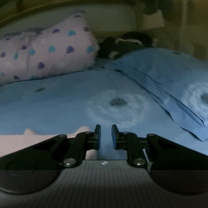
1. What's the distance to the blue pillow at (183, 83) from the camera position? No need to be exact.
~0.28 m
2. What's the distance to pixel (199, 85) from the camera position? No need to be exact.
~0.24 m
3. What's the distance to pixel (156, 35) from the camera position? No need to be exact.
~0.83 m
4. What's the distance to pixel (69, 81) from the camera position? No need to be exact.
~0.56 m
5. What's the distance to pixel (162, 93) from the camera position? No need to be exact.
~0.32 m
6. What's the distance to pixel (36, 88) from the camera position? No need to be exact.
~0.52 m
